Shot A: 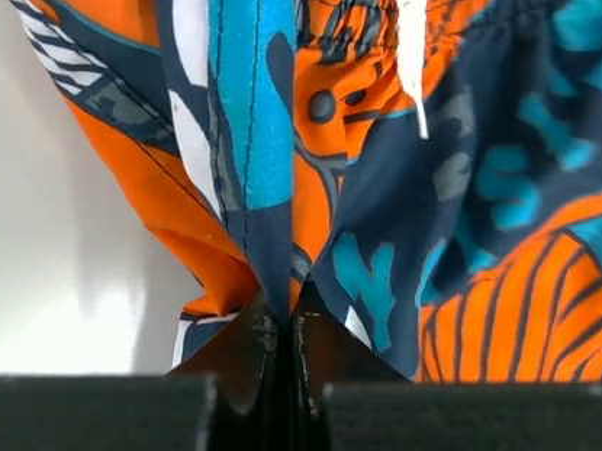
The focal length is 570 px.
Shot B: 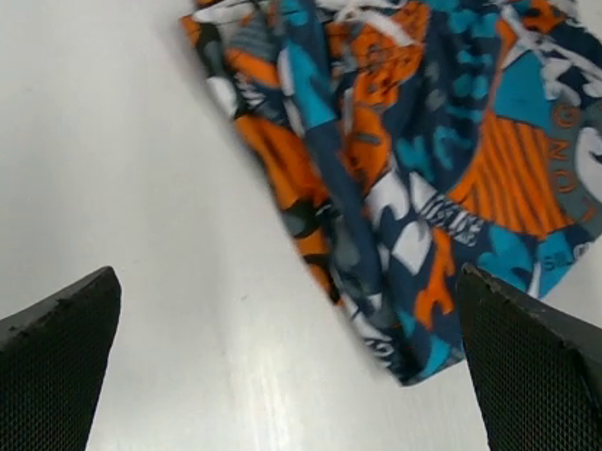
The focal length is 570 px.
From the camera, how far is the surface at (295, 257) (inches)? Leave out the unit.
14.5
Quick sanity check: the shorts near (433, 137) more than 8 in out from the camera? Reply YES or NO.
YES
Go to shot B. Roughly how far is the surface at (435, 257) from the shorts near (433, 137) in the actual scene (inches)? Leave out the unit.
3.1
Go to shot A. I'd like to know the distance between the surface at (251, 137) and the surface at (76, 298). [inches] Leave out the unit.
3.5
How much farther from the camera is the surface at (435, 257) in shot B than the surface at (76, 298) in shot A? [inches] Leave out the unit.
7.4
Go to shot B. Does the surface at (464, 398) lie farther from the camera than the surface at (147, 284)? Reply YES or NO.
YES
